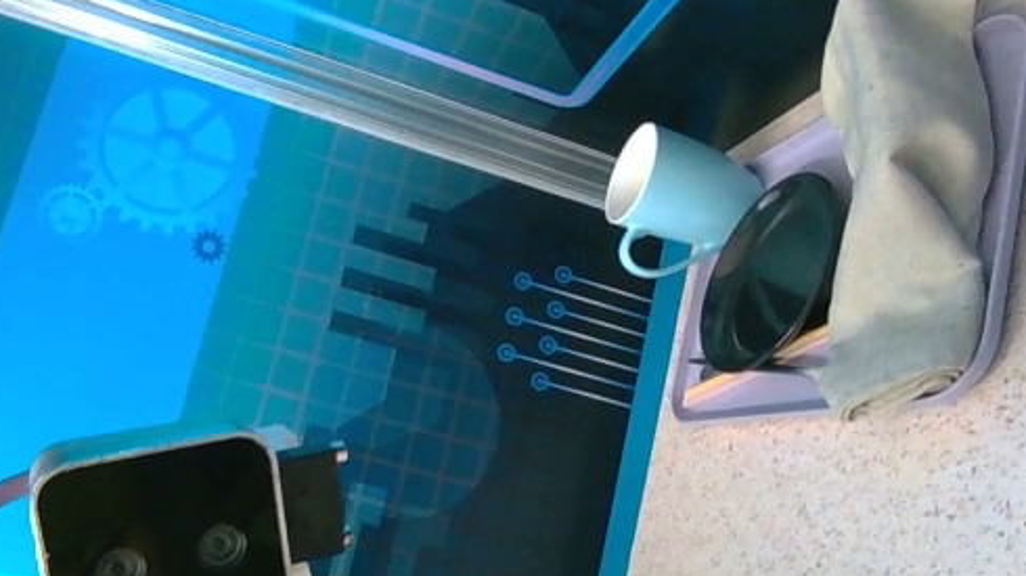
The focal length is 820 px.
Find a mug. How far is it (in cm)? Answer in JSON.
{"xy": [673, 200], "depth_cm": 62.9}
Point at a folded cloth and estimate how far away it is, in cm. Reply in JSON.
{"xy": [913, 179], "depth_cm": 42.2}
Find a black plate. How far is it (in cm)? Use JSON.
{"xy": [779, 271], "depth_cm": 57.8}
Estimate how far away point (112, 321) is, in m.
0.723
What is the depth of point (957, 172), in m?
0.421
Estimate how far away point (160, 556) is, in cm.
14.3
